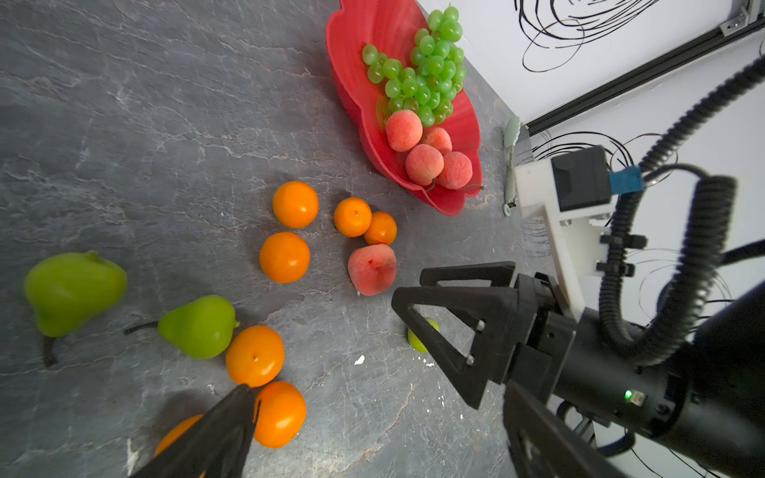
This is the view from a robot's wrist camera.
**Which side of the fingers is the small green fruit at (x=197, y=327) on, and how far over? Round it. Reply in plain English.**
It's 4 in left.

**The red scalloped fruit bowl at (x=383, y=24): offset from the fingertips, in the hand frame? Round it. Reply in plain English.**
It's 0 in right, 6 in up and 13 in forward.

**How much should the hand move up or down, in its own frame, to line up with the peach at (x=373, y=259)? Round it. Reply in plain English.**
The up/down move of the end effector in its own frame that lines it up with the peach at (x=373, y=259) is 1 in down.

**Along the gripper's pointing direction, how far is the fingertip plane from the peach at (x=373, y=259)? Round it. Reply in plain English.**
5 in from the fingertips.

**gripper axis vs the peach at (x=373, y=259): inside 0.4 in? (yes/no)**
No.

